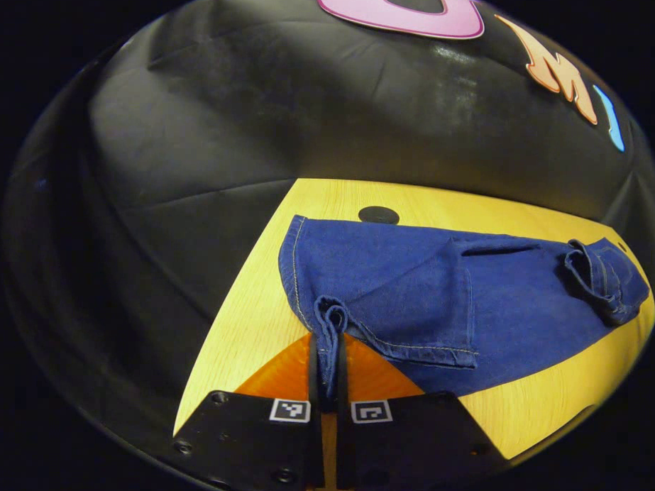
what is distance of the point at (365,106) to the camera
Give it in inches. It's roughly 11.2 inches from the lens.
distance from camera to the point at (421,124), in inches? Somewhere near 11.4 inches.
what depth is the point at (491,266) at
Give it in inches. The point at (491,266) sits about 7.5 inches away.
Which one is farther, camera-wise: the point at (458,221) or the point at (476,339)? I'd go with the point at (458,221).
In this photo, does the point at (443,225) lie less than 5 inches from the point the shot was taken from? Yes or no? No
Could you estimate how far the point at (384,213) is from the camera, in inches? About 11.6 inches.
